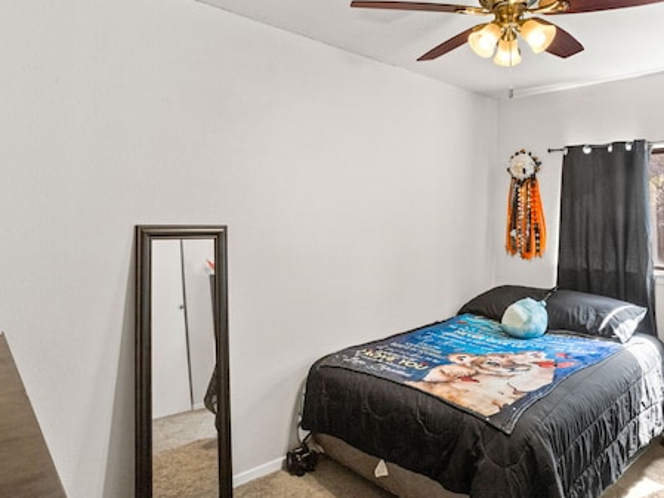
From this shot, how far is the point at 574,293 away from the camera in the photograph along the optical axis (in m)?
3.35

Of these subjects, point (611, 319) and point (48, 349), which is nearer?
point (48, 349)

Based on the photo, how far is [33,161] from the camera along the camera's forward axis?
2083 mm

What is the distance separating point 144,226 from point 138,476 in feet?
3.70

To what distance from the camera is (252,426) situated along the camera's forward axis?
2.76 m

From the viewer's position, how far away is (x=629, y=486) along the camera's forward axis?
2.51m

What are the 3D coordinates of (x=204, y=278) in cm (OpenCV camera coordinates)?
(-64, 15, 254)

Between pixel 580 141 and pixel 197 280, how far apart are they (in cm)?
299

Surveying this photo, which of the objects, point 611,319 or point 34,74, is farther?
point 611,319

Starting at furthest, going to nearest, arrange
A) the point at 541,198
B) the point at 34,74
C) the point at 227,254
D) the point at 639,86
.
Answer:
the point at 541,198, the point at 639,86, the point at 227,254, the point at 34,74

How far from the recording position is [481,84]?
3713 mm

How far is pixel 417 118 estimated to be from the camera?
3.55 meters

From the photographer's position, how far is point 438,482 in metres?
2.09

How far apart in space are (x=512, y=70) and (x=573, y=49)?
4.17ft

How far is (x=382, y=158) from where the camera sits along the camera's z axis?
3.32m

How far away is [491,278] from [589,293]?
0.91m

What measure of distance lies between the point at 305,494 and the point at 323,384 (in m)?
0.56

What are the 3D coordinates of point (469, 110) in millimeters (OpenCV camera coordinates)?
(1175, -1183, 3930)

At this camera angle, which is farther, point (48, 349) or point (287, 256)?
point (287, 256)

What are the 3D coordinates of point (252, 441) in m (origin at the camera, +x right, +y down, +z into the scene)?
(-0.43, 1.07, 2.76)

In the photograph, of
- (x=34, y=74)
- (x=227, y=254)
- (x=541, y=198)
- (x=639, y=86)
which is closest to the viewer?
(x=34, y=74)

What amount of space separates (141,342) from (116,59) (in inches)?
50.8

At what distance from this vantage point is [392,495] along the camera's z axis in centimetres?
255
